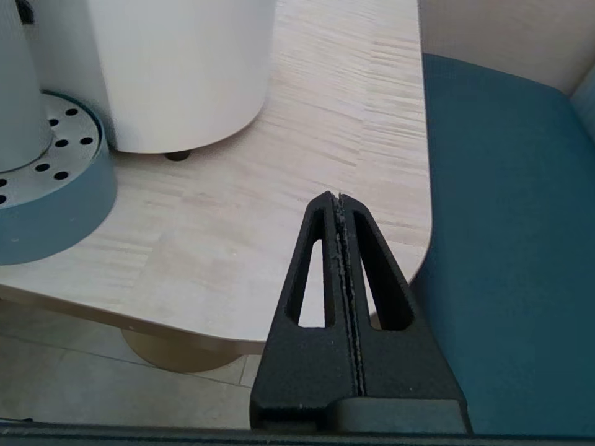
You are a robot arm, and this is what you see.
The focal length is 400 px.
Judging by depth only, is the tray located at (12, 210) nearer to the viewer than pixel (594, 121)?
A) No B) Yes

B)

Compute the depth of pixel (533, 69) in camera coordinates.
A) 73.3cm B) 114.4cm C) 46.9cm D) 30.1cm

B)

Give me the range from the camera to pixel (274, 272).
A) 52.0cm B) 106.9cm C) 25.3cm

C)

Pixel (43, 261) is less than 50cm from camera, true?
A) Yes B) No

A)

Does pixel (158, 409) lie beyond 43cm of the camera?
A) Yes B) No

A)

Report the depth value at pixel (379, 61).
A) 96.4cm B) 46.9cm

B)

